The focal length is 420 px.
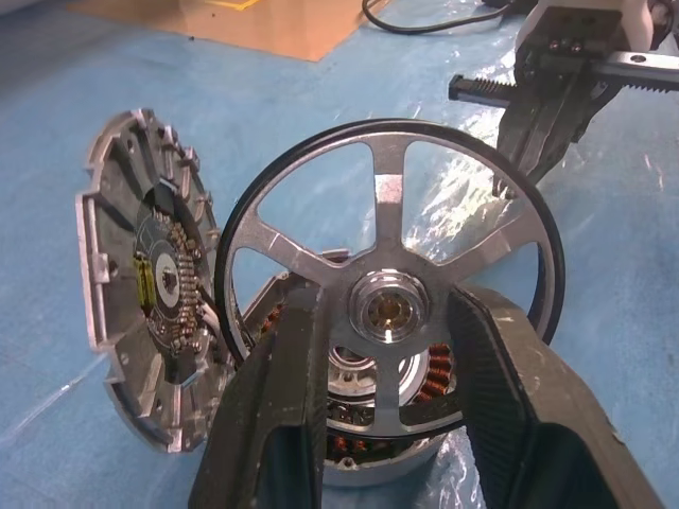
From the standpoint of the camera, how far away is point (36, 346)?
0.637ft

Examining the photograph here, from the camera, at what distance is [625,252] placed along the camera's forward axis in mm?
244

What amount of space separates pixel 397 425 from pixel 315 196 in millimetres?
187

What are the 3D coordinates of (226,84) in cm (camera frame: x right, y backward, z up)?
(-10.2, -37.5, 15.5)

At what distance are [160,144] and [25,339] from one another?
14.3 cm

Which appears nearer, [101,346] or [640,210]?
[101,346]

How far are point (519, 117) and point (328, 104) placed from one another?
0.19 meters

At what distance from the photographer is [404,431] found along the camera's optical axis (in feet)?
0.35

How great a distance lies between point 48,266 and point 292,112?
0.687ft

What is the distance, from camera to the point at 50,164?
0.28 meters

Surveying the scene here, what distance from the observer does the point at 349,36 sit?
459 mm

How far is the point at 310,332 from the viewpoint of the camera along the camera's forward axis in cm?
7.2

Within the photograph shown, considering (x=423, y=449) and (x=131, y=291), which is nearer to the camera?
(x=131, y=291)

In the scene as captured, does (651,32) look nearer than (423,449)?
No

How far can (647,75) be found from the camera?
0.18 meters

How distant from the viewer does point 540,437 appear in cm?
5.7

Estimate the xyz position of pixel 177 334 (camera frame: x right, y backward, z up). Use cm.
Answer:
(-4.7, -12.2, -2.3)

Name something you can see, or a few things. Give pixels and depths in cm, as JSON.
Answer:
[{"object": "spoked rotor", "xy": [389, 278], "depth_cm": 9.5}]
